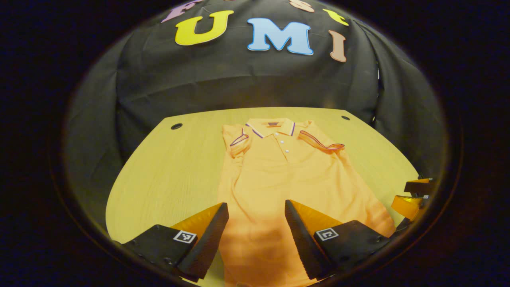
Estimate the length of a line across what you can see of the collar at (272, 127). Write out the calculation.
Physical size ~ 15.4 cm
Edges: (252, 128), (294, 127)
Apparent size = sqrt((294 - 252)**2 + (128 - 127)**2) = 42 px
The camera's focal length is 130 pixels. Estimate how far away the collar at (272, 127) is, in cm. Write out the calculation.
Distance = focal length * physical size / apparent size = 130 * 15.4 / 42 = 47.7 cm
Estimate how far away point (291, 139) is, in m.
0.390
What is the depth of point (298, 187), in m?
0.243
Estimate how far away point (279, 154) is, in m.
0.333
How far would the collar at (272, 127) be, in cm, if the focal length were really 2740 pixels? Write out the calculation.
Distance = focal length * physical size / apparent size = 2740 * 15.4 / 42 = 1004.7 cm
